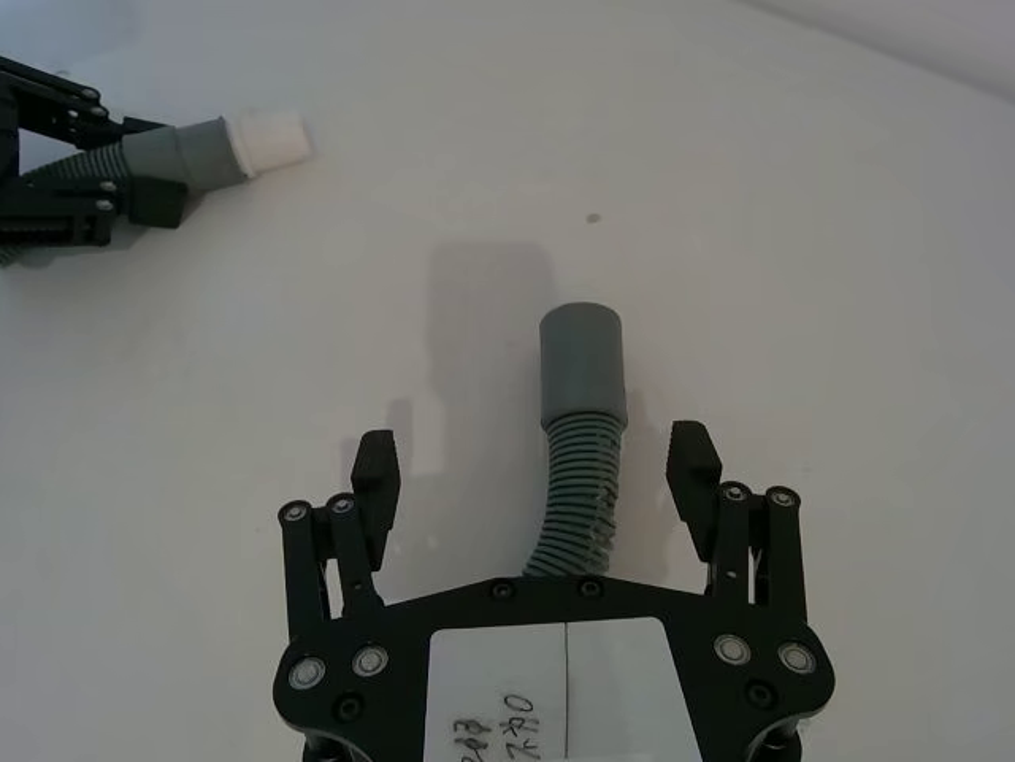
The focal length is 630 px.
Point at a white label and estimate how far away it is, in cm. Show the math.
Pixel: (524, 665)
Edge pixels: (428, 689), (681, 689)
Size in pixels = 681 - 428 = 253 px
True size ≈ 4.1 cm
Depth = focal length × true size / size in pixels = 630 × 4.1 / 253 = 10.2 cm
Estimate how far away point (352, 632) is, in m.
0.110
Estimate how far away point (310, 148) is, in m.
0.291
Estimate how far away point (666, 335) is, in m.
0.256
